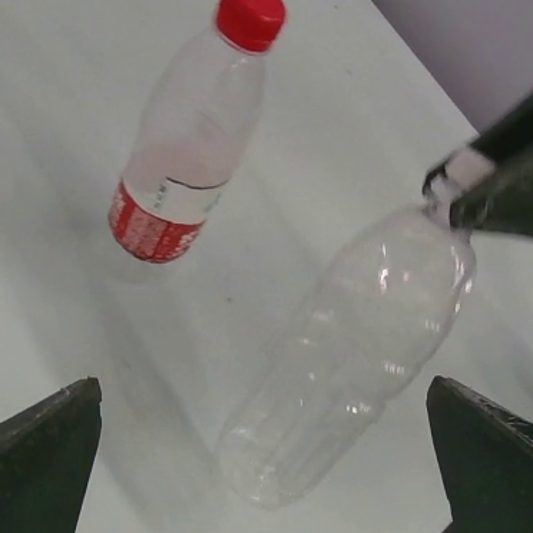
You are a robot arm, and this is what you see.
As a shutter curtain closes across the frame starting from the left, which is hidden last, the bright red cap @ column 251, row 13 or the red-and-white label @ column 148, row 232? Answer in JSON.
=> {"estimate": "the bright red cap"}
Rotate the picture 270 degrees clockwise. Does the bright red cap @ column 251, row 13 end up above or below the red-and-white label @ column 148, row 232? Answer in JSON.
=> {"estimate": "above"}
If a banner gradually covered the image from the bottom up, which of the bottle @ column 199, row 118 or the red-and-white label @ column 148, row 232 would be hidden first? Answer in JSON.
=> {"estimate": "the red-and-white label"}
